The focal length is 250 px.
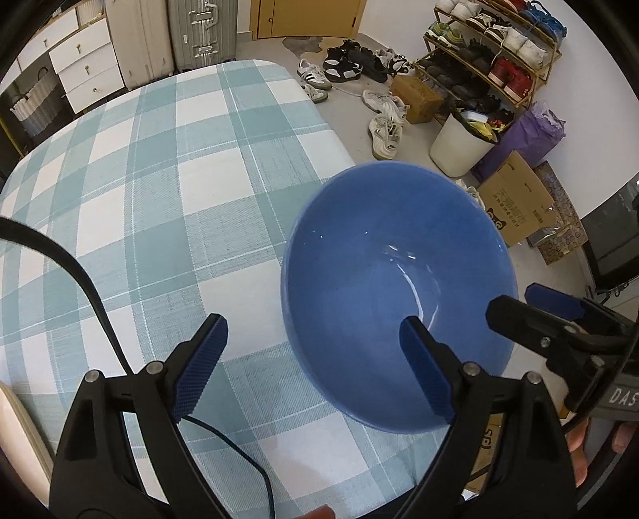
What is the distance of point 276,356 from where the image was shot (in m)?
0.227

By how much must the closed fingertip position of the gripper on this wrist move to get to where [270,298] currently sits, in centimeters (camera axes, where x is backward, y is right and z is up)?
(-11.8, -4.4, -1.4)

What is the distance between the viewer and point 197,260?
0.248 metres

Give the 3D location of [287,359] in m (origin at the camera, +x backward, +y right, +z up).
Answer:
(-0.228, -0.025, -0.108)

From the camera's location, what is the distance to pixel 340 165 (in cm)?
33.5

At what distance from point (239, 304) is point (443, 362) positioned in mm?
207

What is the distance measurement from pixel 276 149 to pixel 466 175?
1.389 meters

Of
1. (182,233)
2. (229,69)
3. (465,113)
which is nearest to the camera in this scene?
(182,233)

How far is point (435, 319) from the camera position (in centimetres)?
23.7

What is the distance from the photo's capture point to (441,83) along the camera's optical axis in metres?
1.195

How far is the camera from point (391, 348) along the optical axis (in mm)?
216

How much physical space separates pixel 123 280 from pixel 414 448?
39.8 cm

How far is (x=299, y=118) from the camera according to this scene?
1.192 ft

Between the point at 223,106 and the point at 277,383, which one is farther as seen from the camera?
the point at 223,106

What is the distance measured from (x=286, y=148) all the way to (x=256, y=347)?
0.267 m

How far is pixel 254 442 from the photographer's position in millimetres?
184

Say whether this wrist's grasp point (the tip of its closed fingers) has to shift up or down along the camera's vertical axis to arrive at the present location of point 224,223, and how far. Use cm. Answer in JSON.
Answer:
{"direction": "up", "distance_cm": 6.7}

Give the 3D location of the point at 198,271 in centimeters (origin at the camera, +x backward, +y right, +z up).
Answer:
(-24.5, -12.4, -2.2)

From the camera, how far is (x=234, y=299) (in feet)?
0.792

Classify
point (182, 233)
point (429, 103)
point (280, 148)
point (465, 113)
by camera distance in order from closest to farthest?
1. point (182, 233)
2. point (280, 148)
3. point (465, 113)
4. point (429, 103)

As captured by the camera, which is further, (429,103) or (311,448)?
(429,103)

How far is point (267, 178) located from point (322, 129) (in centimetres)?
13.6

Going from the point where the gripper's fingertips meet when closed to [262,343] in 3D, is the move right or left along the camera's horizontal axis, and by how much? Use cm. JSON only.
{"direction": "left", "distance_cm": 5.1}

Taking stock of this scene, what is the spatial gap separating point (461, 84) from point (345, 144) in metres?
1.042

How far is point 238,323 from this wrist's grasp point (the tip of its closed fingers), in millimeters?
133

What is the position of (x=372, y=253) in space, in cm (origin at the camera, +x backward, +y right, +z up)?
(-24.9, 6.2, -0.2)
